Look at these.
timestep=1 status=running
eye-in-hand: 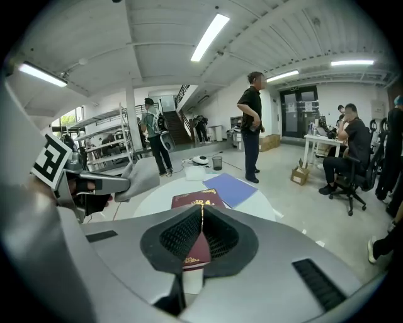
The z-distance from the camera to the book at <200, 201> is 0.29 m.
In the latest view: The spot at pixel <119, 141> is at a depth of 2.03 m.
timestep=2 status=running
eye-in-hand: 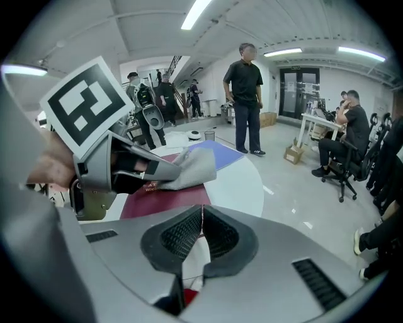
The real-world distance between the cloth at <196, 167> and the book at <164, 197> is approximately 0.08 m.
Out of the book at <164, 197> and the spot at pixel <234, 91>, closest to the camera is the book at <164, 197>.
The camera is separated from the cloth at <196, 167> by 0.17 m.
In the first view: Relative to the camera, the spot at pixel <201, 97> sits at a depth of 4.63 m.
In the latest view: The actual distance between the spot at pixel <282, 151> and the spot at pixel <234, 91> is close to 1.38 m.
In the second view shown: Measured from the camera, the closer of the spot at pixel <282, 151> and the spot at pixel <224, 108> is the spot at pixel <282, 151>.
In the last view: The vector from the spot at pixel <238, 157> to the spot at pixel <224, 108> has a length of 3.37 m.
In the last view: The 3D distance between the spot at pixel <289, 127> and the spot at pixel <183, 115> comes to 4.67 m.
